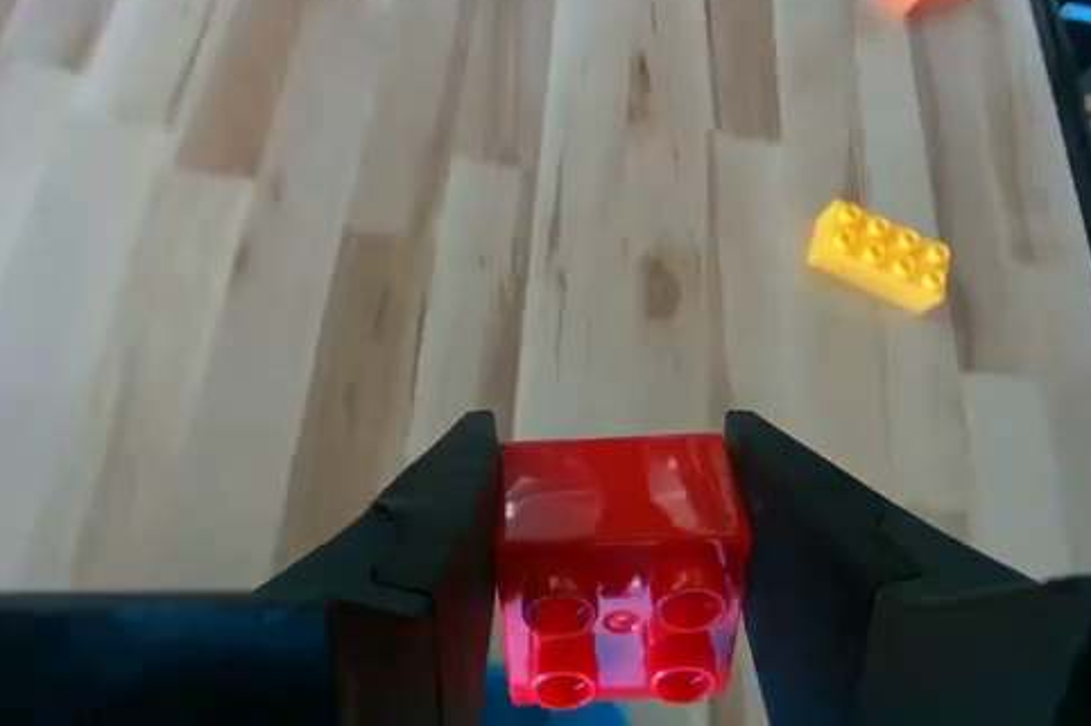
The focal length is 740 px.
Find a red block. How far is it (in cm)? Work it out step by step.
Position in the image: (623, 543)
Endpoints: (499, 576), (743, 566)
Span in pixels = √((743 − 499)² + (576 − 566)²) = 244 px
Real span ≈ 2.9 cm
Distance from the camera = focal length × real span ÷ span in pixels = 740 × 2.9 ÷ 244 = 8.8 cm
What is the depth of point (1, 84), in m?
0.33
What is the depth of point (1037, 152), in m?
0.42
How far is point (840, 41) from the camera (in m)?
0.43
